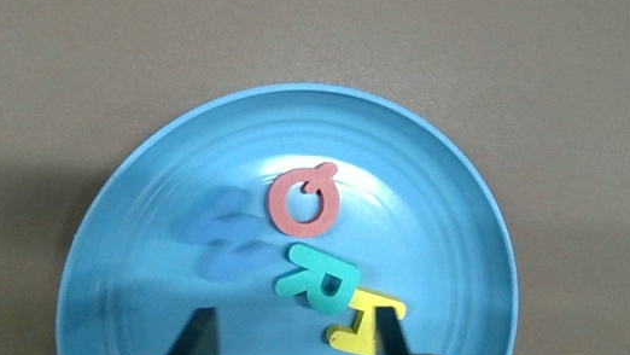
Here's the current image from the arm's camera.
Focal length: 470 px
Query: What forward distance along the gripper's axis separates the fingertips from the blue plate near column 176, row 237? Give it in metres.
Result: 0.041 metres
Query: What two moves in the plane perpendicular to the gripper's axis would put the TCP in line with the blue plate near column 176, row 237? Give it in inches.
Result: Left by 2.1 inches and up by 0.8 inches
